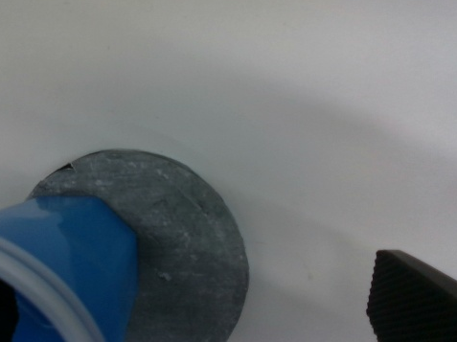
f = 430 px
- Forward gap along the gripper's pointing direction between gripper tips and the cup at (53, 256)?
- 7 millimetres.
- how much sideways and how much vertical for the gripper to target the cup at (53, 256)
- 42 millimetres to the left, 4 millimetres up.
